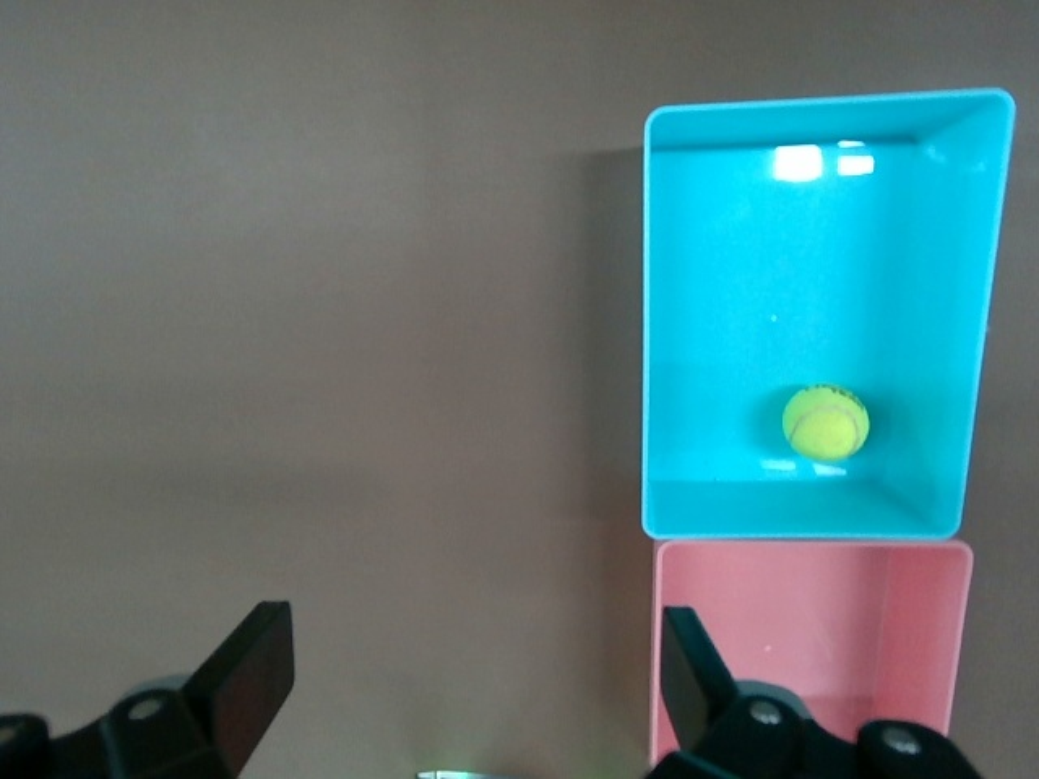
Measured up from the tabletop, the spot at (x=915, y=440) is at 3.4 centimeters.
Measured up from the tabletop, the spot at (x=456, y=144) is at 0.0 centimeters.
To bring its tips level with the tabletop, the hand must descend 41.2 centimeters.
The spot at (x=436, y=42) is 0.0 centimeters above the tabletop.
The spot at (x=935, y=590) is 6.5 centimeters above the tabletop.
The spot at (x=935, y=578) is 6.3 centimeters above the tabletop.
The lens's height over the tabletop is 55.7 centimeters.
